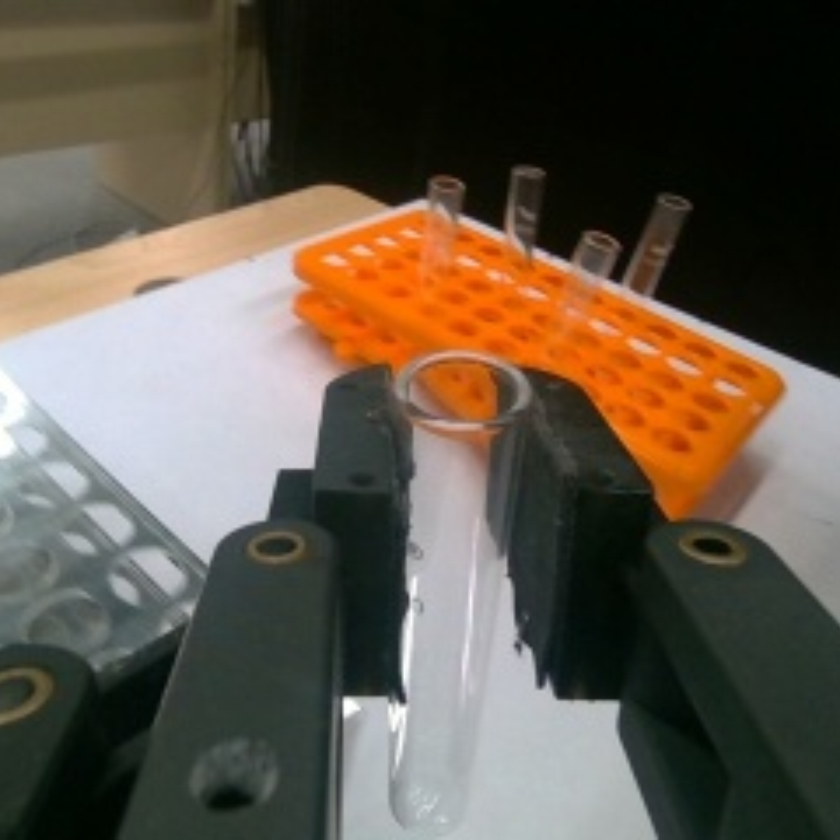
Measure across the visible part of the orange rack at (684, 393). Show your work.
Actual size ≈ 24.2 cm
Edge pixels: (316, 243), (738, 447)
Size in the image = √((738 − 316)² + (447 − 243)²) = 469 px
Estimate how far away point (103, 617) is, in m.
0.186
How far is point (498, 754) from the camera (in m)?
0.250
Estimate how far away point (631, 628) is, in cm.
7.9
